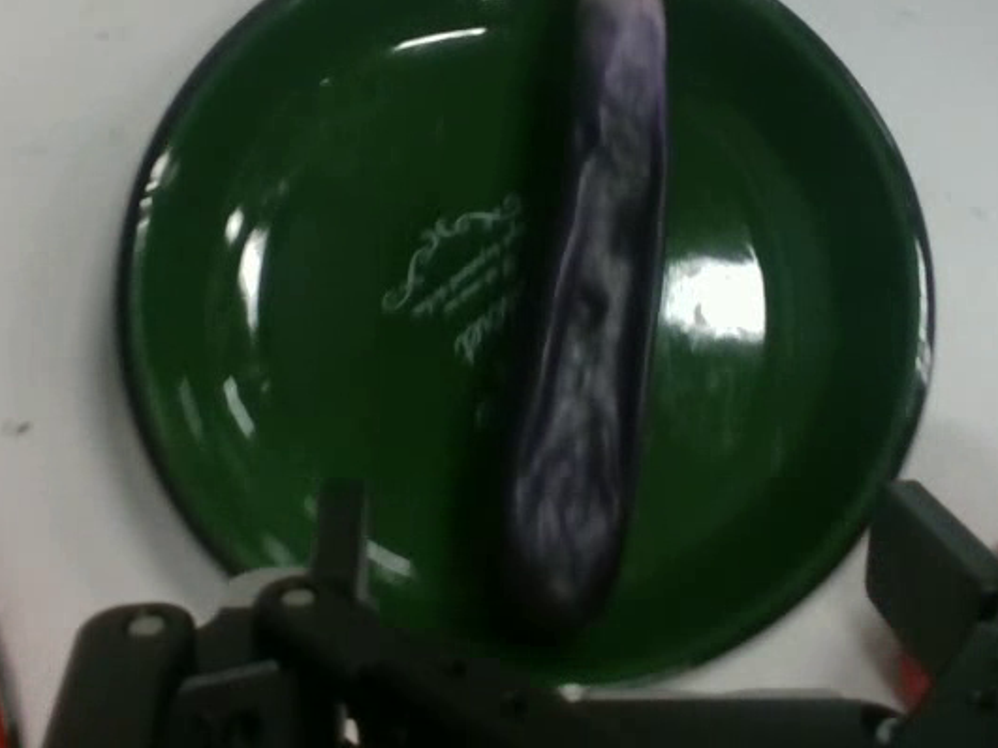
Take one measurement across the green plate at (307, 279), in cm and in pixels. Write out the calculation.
Real size: about 23.3 cm
Opposite edges: (147, 153), (919, 415)
Size in pixels = sqrt((919 - 147)^2 + (415 - 153)^2) = 815 px
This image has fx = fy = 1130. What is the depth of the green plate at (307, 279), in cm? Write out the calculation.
Depth = focal length * real size / size in pixels = 1130 * 23.3 / 815 = 32.3 cm
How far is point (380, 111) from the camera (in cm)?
36.4
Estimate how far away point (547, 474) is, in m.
0.296
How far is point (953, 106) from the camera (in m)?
0.378
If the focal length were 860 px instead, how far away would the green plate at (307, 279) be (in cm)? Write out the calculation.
Depth = focal length * real size / size in pixels = 860 * 23.3 / 815 = 24.6 cm
